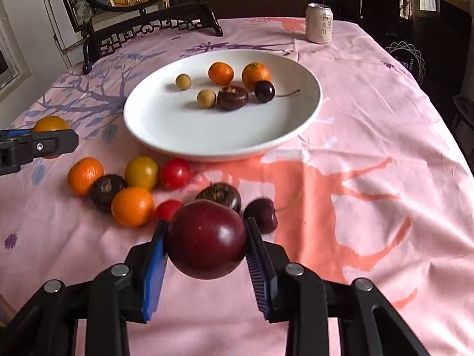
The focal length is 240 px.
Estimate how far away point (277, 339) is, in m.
0.116
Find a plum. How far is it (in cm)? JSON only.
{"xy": [206, 234], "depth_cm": 9.8}
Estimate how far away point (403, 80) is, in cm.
29.0
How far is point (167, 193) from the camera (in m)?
0.227
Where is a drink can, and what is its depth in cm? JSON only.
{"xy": [319, 17], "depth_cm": 39.7}
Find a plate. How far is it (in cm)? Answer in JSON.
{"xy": [163, 116], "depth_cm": 30.9}
